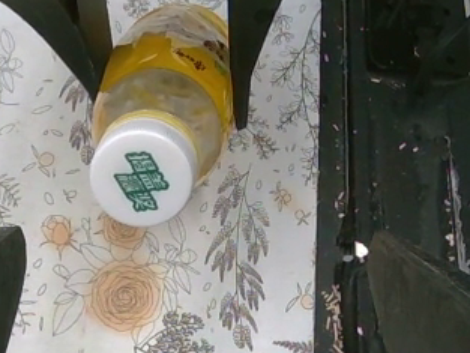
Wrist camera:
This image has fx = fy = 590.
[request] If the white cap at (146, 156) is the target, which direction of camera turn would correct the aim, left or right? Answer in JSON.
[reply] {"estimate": "left"}
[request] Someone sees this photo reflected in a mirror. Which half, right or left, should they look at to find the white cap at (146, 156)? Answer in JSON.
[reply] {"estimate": "right"}
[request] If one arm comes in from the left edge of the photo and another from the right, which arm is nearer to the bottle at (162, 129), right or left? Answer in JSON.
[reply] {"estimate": "left"}
